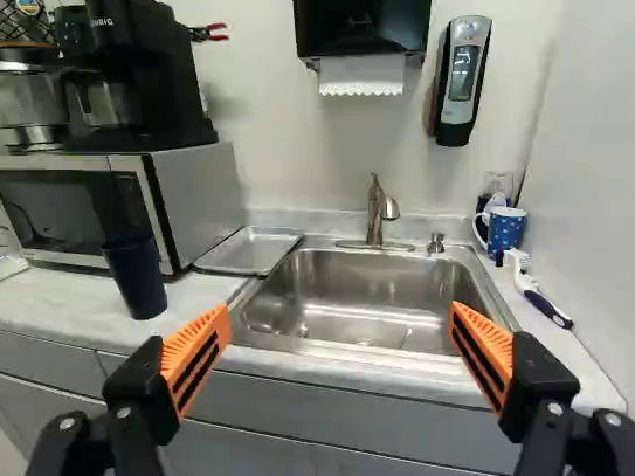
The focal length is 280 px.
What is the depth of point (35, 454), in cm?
8.8
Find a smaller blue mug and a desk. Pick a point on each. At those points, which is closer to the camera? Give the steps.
Smaller blue mug: at (504, 232), depth ~ 76.5 cm
Desk: at (59, 296), depth ~ 67.3 cm
Compare the depths: 67.3 < 76.5
Answer: desk
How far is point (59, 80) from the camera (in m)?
0.629
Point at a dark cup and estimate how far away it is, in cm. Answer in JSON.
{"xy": [135, 276], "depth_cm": 54.7}
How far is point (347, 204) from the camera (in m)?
1.003
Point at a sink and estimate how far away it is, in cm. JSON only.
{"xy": [373, 288], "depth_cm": 91.5}
